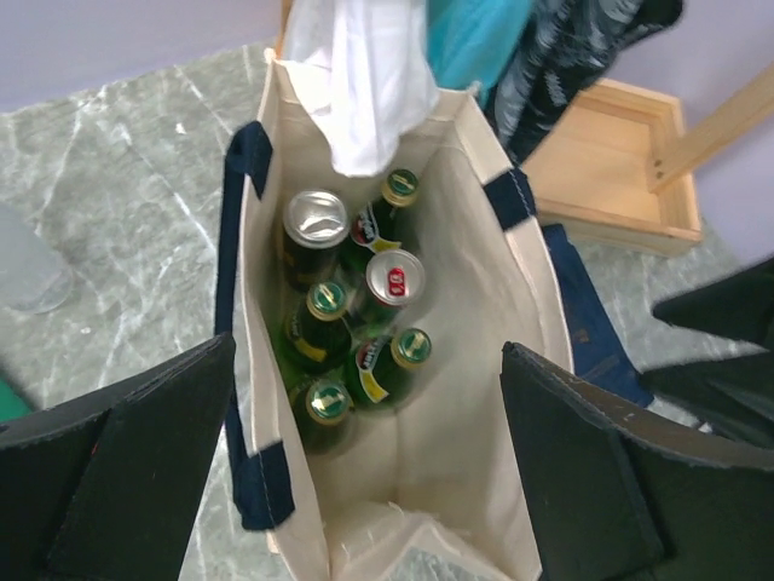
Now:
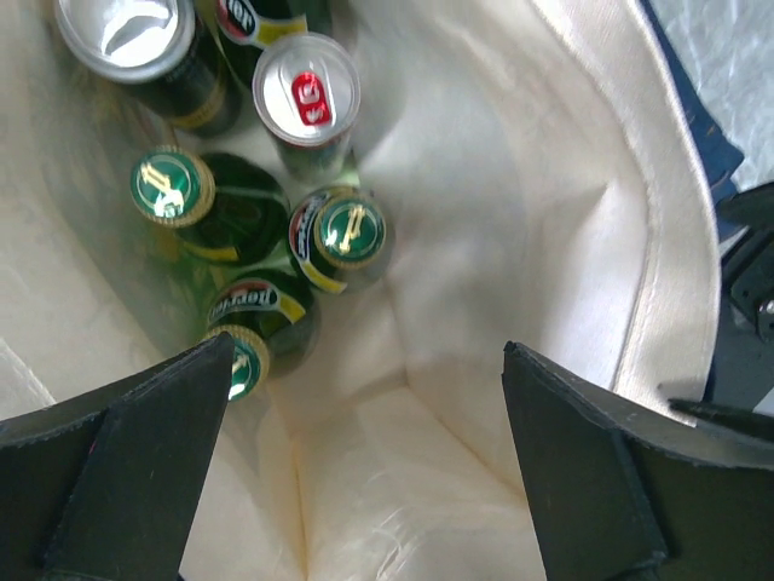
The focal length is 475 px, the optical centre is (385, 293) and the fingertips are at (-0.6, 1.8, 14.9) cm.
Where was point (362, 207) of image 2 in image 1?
[422, 335]
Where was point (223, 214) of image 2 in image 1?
[332, 327]
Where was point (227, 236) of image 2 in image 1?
[326, 342]
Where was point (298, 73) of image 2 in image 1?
[393, 267]
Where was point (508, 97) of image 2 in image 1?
[487, 299]
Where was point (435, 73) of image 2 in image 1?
[453, 283]
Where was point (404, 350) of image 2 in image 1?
[399, 475]
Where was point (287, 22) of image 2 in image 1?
[392, 242]
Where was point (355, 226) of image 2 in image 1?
[418, 343]
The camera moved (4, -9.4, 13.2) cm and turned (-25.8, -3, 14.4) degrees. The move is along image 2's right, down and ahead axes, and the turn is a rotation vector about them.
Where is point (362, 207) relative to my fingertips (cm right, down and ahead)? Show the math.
Match in image 1: (422, 335)
Lens distortion: small
Corrected for the turn = (422, 335) rotated by (25.8, 3, -14.4) degrees = (432, 100)
Disparity in y = 100 - 207 = -107 px
Pixels from centre = 100 - 293 = -193 px
Depth = (focal length × move down - pixels from centre × move ahead) / disparity = (475 × (-9.4) - (-193) × 13.2) / (-107) = (-4465 - (-2547.6)) / (-107) = -1917.4 / (-107) = 17.9 cm
Right of the camera = (x - centre x) × depth / focal length = (362 - 385) × 17.9 / 475 = -0.9 cm
Down from the camera = (y - centre y) × depth / focal length = (207 - 293) × 17.9 / 475 = -3.2 cm
Offset = (right, down, depth) - fingertips = (-0.9, -3.2, 17.9) - (-0.6, 1.8, 14.9) = (-0.3, -5.0, 3.0) cm
Would the fingertips close on that exact spot? no
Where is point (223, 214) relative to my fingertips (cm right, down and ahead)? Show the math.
Match in image 1: (332, 327)
Lens distortion: small
Corrected for the turn = (332, 327) rotated by (25.8, 3, -14.4) degrees = (337, 117)
Disparity in x = 337 - 223 = 114 px
Pixels from centre = 337 - 385 = -48 px
Depth = (focal length × move right - pixels from centre × move ahead) / disparity = (475 × 4 - (-48) × 13.2) / 114 = (1900 - (-633.6)) / 114 = 2533.6 / 114 = 22.2 cm
Right of the camera = (x - centre x) × depth / focal length = (223 - 385) × 22.2 / 475 = -7.6 cm
Down from the camera = (y - centre y) × depth / focal length = (214 - 293) × 22.2 / 475 = -3.7 cm
Offset = (right, down, depth) - fingertips = (-7.6, -3.7, 22.2) - (-0.6, 1.8, 14.9) = (-7.0, -5.5, 7.3) cm
Would the fingertips close on that exact spot? no
